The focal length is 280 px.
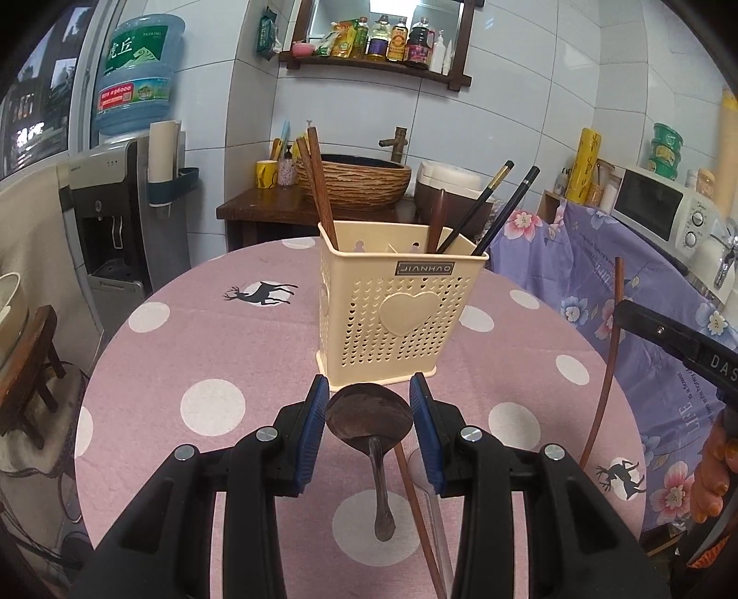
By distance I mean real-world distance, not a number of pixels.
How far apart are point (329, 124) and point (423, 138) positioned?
39.4 cm

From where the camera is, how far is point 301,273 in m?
0.468

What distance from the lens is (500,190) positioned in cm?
112.8

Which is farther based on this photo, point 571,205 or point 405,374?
point 571,205

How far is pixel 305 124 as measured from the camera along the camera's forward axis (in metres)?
0.977

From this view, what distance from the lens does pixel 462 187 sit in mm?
677

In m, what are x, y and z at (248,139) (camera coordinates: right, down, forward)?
(-0.435, -0.612, 0.818)

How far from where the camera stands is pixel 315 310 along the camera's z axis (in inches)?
15.41

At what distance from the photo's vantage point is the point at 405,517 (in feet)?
0.596

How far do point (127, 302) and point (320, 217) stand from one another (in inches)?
33.18

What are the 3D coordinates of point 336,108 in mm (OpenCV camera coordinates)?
(-134, -822, 941)

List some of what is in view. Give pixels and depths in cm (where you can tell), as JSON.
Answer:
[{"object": "round table", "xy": [231, 350], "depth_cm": 30.2}, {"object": "cream perforated utensil holder", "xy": [397, 318], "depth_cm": 24.4}, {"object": "woven basin", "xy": [355, 180], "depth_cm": 73.1}, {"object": "water dispenser", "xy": [111, 221]}, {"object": "metal spoon", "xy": [369, 413], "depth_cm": 12.1}, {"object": "pale plastic spoon", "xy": [434, 516], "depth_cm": 18.4}]

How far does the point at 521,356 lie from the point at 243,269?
469mm

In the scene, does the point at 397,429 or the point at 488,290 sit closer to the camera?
the point at 397,429

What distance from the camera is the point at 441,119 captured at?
37.73 inches

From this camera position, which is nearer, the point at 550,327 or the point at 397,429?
the point at 397,429

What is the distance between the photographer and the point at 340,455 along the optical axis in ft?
0.735

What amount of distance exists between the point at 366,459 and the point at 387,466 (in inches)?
0.78
